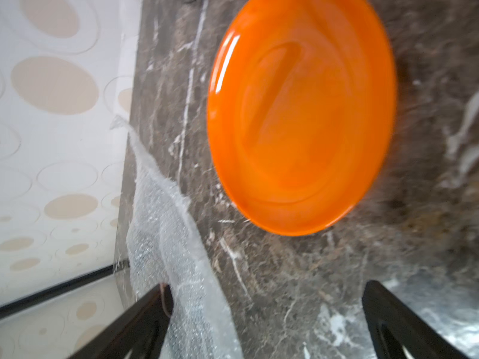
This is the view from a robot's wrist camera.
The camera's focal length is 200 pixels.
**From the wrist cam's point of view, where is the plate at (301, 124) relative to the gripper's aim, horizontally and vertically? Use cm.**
2.2 cm right, 5.7 cm up

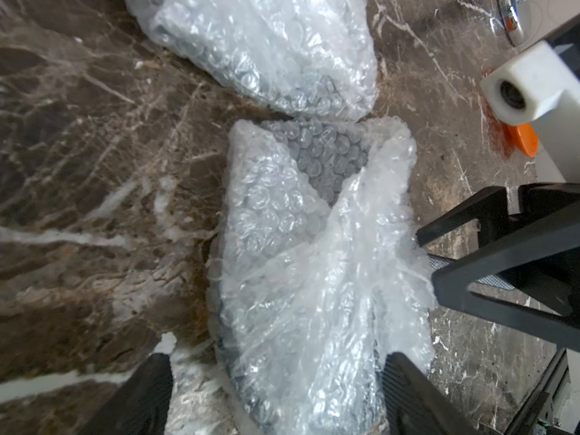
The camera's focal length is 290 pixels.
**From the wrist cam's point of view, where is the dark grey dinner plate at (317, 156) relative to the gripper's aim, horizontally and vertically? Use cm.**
1.9 cm right, 4.7 cm up

